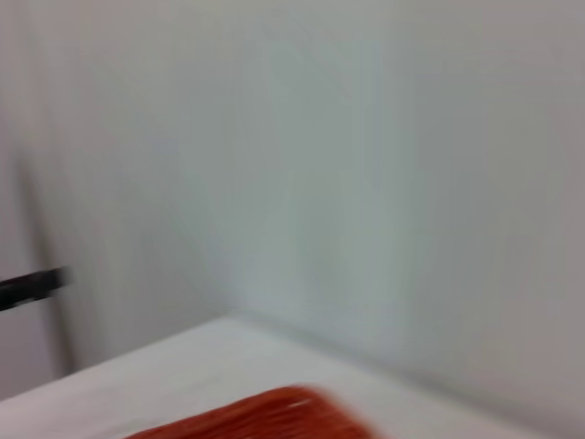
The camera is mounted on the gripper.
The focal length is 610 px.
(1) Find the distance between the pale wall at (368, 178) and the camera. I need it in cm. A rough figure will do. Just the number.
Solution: 57
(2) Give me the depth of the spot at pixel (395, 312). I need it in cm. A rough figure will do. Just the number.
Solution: 59
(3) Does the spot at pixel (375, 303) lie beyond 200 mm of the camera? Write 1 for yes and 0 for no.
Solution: 1
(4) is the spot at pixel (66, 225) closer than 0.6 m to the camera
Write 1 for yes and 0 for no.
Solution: 0
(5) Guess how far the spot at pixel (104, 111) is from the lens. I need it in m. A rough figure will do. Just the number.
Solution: 0.93
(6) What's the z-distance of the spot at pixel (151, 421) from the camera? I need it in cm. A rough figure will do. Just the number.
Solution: 61
